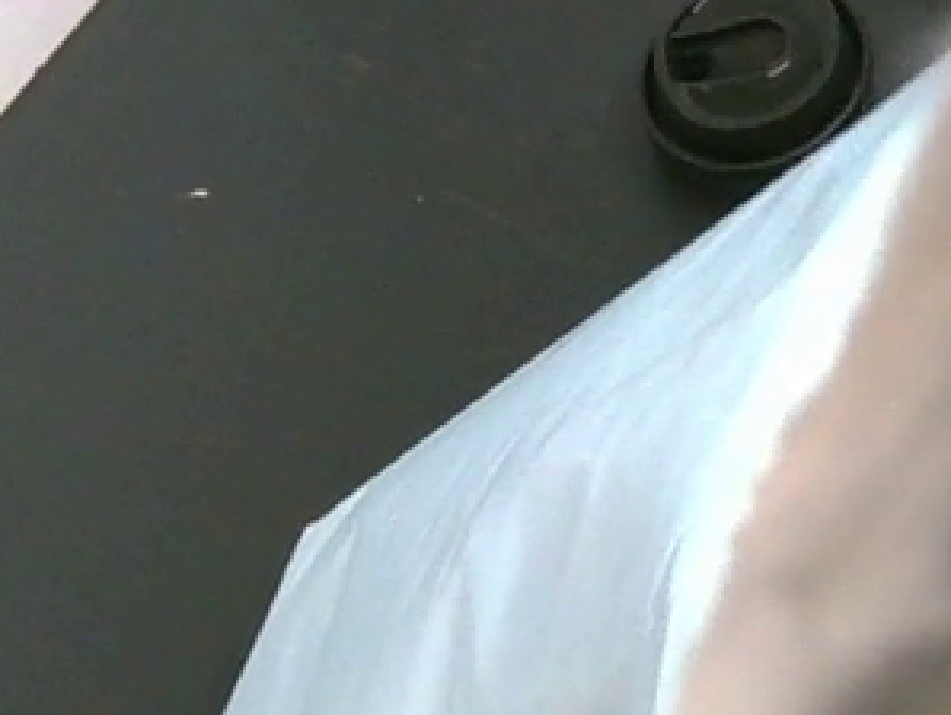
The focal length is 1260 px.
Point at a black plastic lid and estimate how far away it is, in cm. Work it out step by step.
Position in the image: (757, 71)
Edge pixels: (646, 73), (866, 73)
Span in the image = 866 − 646 = 220 px
Actual span ≈ 8.1 cm
Distance from the camera = focal length × actual span ÷ span in the image = 1260 × 8.1 ÷ 220 = 46.4 cm
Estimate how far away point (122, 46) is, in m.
0.640
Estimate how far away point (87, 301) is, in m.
0.544
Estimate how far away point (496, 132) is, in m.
0.538
